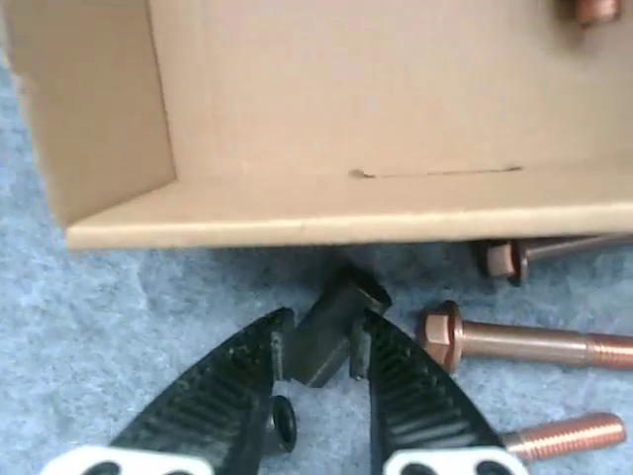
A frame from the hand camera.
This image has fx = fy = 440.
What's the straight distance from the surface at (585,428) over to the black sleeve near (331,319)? 8.4 centimetres.
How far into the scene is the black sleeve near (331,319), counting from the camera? 12.4 centimetres.
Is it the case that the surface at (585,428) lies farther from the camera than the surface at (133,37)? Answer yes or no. Yes.
